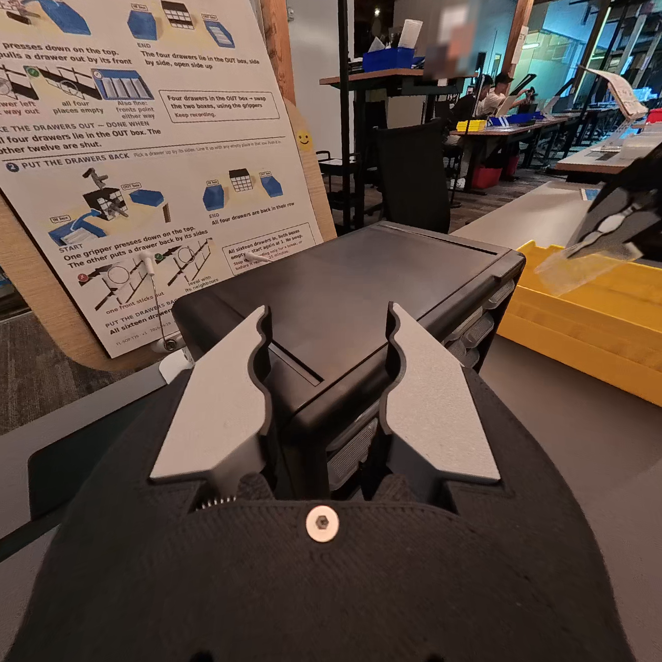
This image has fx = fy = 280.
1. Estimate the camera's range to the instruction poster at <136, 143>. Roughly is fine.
The instruction poster at <136, 143> sits about 10 in away.
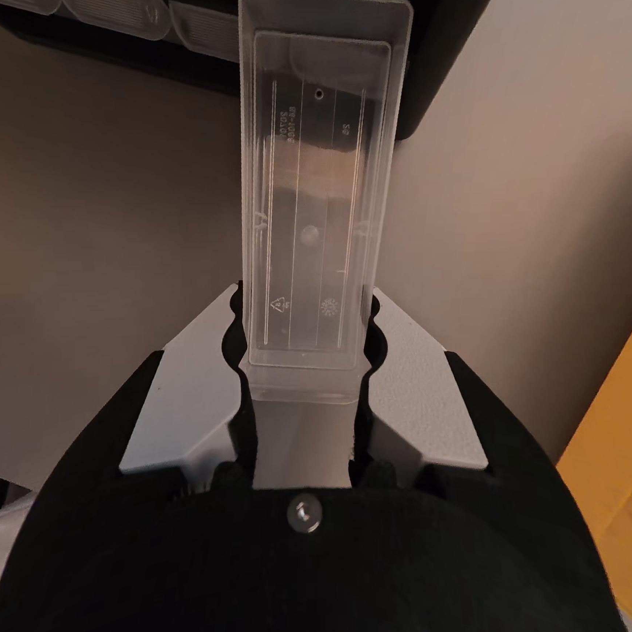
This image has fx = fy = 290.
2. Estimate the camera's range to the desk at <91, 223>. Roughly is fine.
The desk at <91, 223> sits about 8 in away.
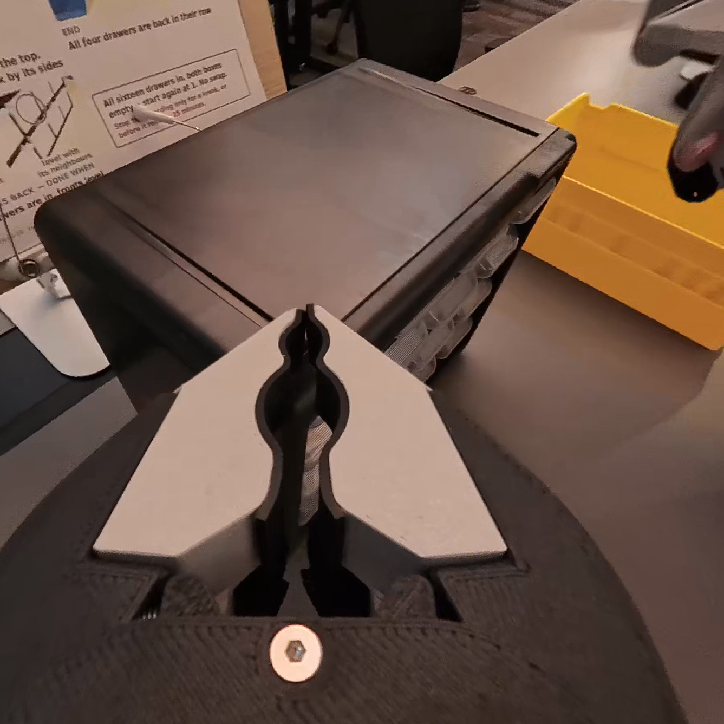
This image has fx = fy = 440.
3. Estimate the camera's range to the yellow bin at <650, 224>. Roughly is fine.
The yellow bin at <650, 224> sits about 17 in away.
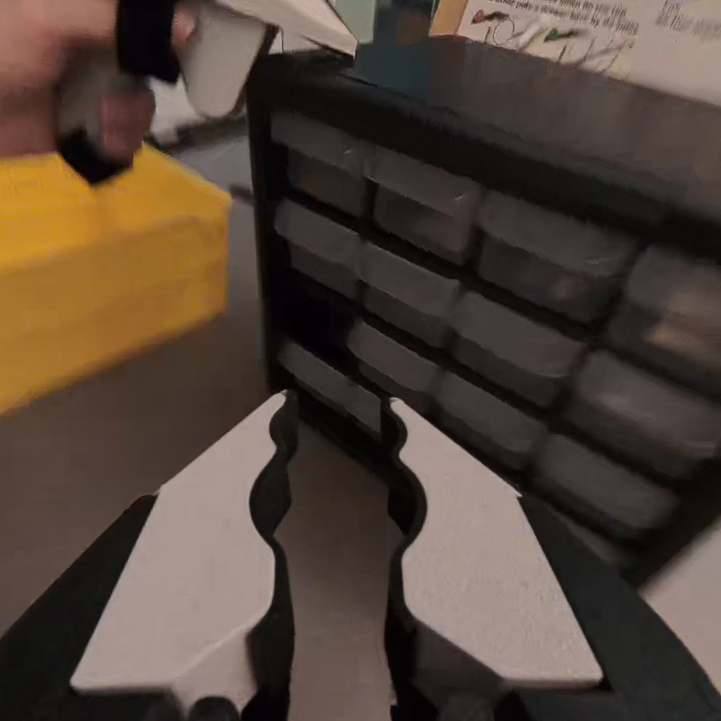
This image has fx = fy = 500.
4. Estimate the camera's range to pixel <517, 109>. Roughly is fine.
Pixel <517, 109> sits about 8 in away.
